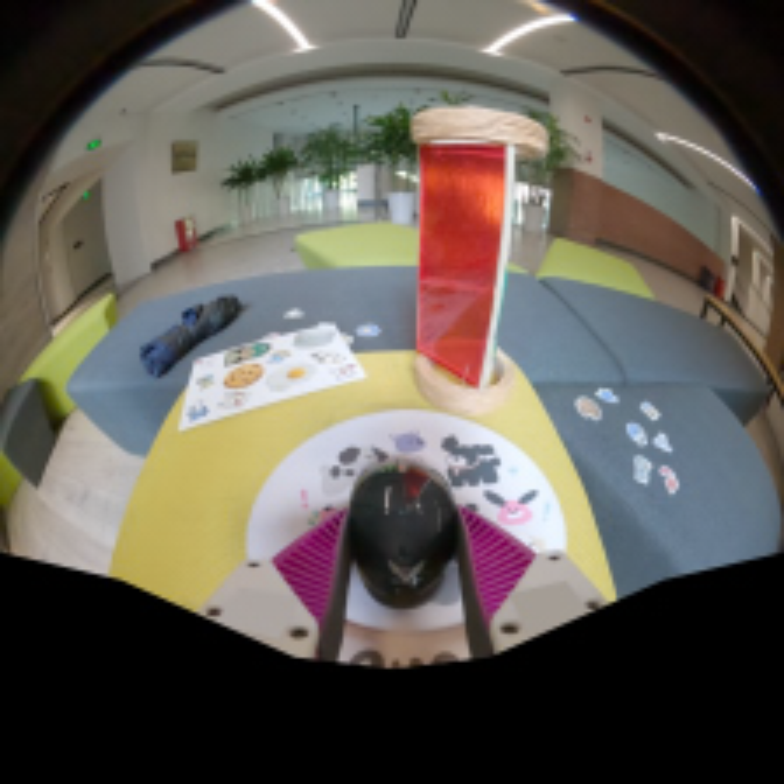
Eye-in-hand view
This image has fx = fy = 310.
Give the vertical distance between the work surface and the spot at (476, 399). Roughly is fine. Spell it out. sixteen millimetres
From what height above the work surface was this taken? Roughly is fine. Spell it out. one hundred ninety-six millimetres
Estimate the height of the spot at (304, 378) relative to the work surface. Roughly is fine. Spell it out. zero millimetres
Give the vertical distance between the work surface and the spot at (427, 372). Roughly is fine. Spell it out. twenty-three millimetres
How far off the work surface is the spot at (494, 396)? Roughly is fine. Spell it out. sixteen millimetres
